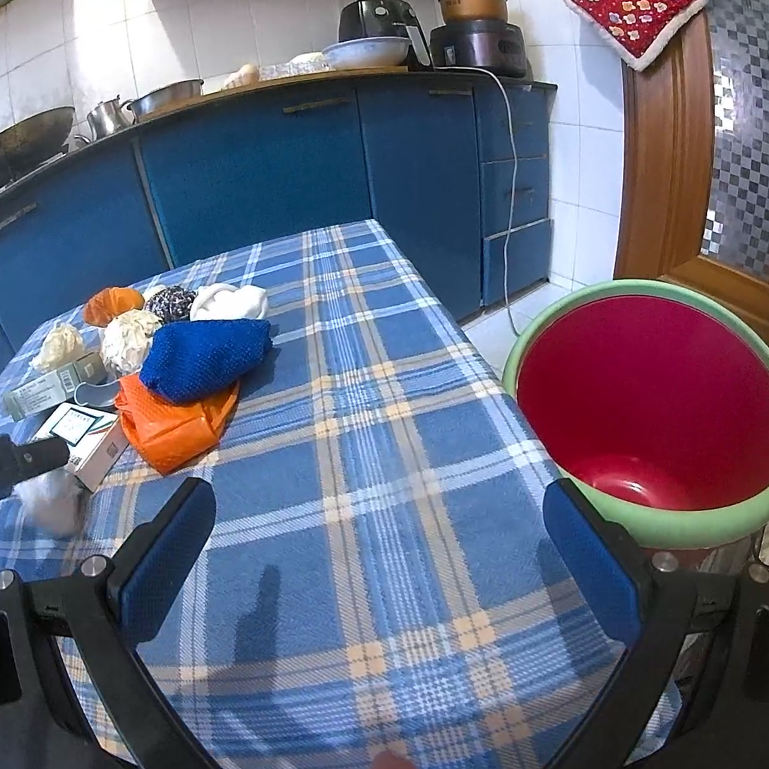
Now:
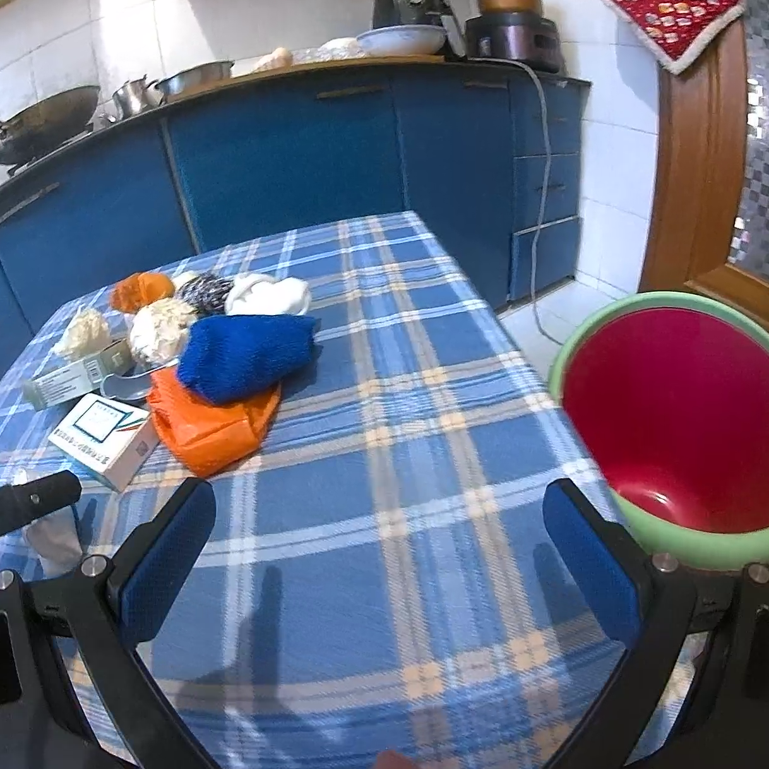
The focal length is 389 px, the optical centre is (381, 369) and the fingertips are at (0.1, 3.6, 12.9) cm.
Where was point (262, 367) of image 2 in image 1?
[218, 367]
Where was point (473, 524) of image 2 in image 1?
[416, 506]
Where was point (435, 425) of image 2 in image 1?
[381, 415]
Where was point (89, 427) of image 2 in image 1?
[64, 433]
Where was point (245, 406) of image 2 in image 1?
[204, 405]
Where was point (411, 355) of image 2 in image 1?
[363, 352]
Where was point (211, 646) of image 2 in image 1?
[171, 630]
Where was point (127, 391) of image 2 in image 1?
[99, 398]
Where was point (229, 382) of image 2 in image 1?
[188, 382]
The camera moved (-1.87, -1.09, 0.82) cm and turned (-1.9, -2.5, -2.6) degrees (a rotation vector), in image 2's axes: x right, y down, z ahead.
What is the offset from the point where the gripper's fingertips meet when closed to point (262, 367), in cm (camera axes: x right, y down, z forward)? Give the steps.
Same point in image 1: (218, 367)
Lens distortion: too large to triangulate
Depth by eye ≈ 20.6 cm
Right of the camera ≈ -6.6 cm
Down from the camera ≈ -0.1 cm
Offset = (right, down, depth) - fingertips = (-6.6, -0.1, 20.6) - (0.1, 3.6, 12.9) = (-6.7, -3.7, 7.7) cm
If I closed now, would that point be between the fingertips? no
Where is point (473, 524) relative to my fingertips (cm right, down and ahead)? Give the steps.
Same point in image 1: (416, 506)
Lens distortion: too large to triangulate
Depth by eye ≈ 14.7 cm
Right of the camera ≈ 3.7 cm
Down from the camera ≈ 6.4 cm
Offset = (right, down, depth) - fingertips = (3.7, 6.4, 14.7) - (0.1, 3.6, 12.9) = (3.6, 2.8, 1.8) cm
If I closed now, would that point be between the fingertips? no
